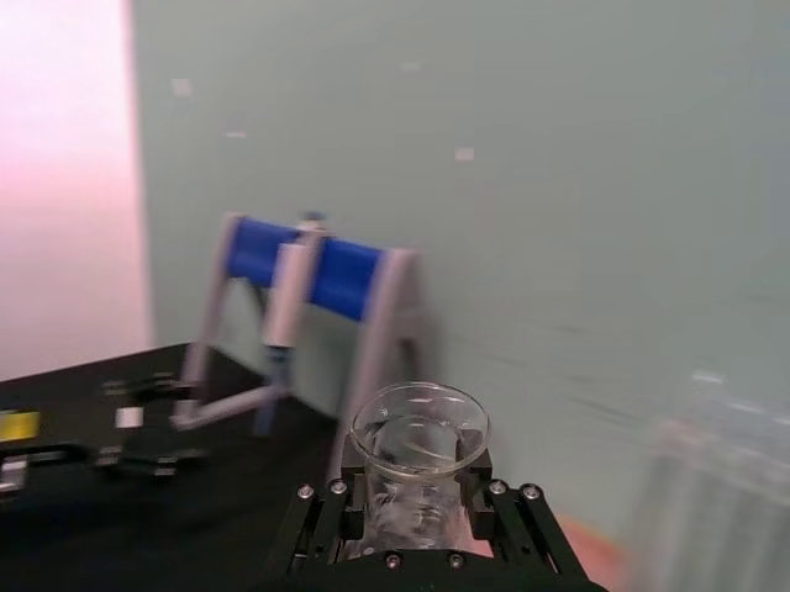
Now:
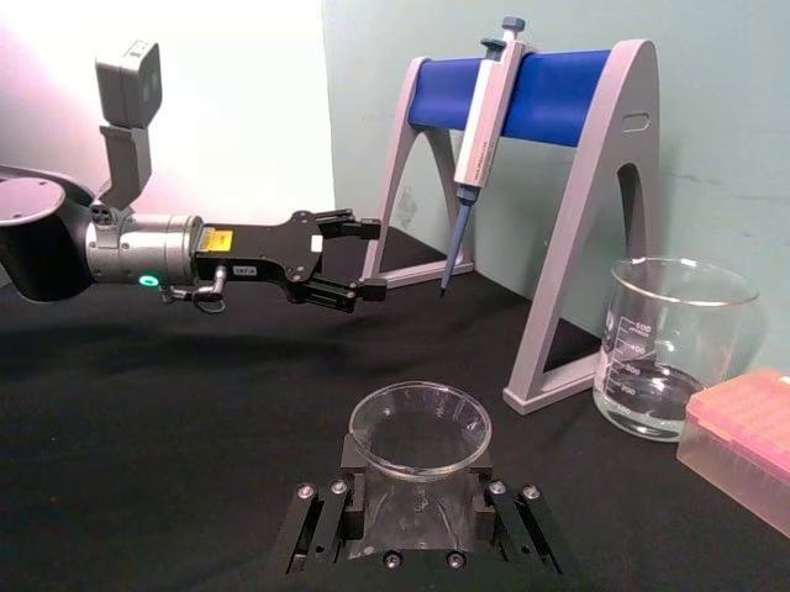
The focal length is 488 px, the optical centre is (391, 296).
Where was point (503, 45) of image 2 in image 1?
[306, 233]
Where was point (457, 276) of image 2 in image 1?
[278, 403]
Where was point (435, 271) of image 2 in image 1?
[255, 401]
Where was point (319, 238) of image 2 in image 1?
[130, 411]
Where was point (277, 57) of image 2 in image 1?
[84, 170]
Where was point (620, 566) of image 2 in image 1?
out of view
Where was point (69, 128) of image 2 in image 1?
out of view
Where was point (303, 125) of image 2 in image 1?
[113, 236]
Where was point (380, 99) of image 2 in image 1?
[198, 224]
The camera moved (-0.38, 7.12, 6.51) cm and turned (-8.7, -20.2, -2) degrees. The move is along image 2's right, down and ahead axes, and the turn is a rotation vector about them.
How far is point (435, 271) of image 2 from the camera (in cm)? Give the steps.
Same point in image 1: (255, 401)
Lens distortion: small
Without the rotation = (255, 401) rotated by (8.7, 20.2, 2) degrees = (430, 321)
Parallax in y = 321 − 271 = 50 px
Pixels from centre = 321 − 296 = 25 px
Depth = (focal length × move down − pixels from centre × move ahead) ÷ parallax = (488 × 7.12 − 25 × 6.51) ÷ 50 = (3474.56 − 162.75) ÷ 50 = 3311.81 ÷ 50 = 66.2 cm
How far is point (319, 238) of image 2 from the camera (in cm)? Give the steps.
Same point in image 1: (130, 411)
Lens distortion: small
Without the rotation = (130, 411) rotated by (8.7, 20.2, 2) degrees = (324, 321)
Parallax in y = 321 − 238 = 83 px
Pixels from centre = 321 − 296 = 25 px
Depth = (focal length × move down − pixels from centre × move ahead) ÷ parallax = (488 × 7.12 − 25 × 6.51) ÷ 83 = (3474.56 − 162.75) ÷ 83 = 3311.81 ÷ 83 = 39.9 cm
